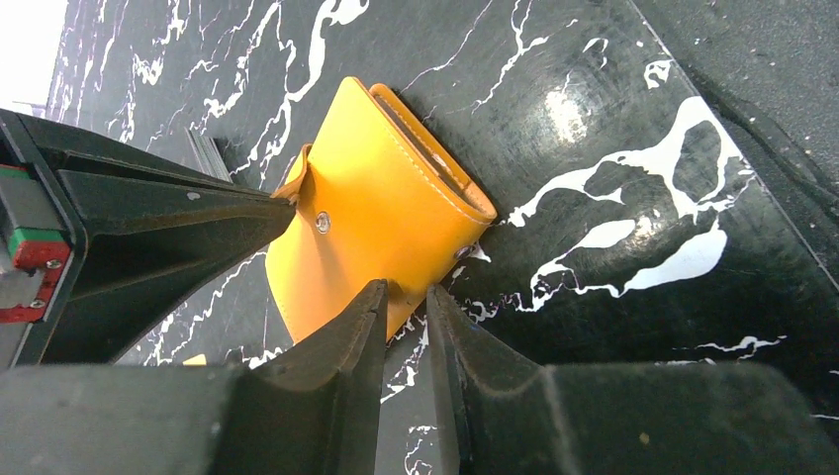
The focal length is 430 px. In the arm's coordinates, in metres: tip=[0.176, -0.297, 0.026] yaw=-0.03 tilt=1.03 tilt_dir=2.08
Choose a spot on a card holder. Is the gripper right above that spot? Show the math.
Card holder: at (394, 210)
Spot straight below the gripper: (404, 292)
Offset right in the picture ≈ 0.001 m
Offset up in the picture ≈ 0.028 m
Picture right, in the arm's axes = (cos(yaw), sin(yaw)) = (cos(-0.03), sin(-0.03)) = (1.000, -0.030)
Picture up, in the arm's axes = (-sin(yaw), cos(yaw)) = (0.030, 1.000)
Move = offset right × picture right + offset up × picture up = 0.001 × (1.000, -0.030) + 0.028 × (0.030, 1.000) = (0.002, 0.028) m
New position = tip + move = (0.176, -0.297) + (0.002, 0.028) = (0.178, -0.269) m
Length of the move = √(0.002² + 0.028²) = 0.028 m
Lined up (within 0.02 m)? 0.028 ≥ 0.02, so no
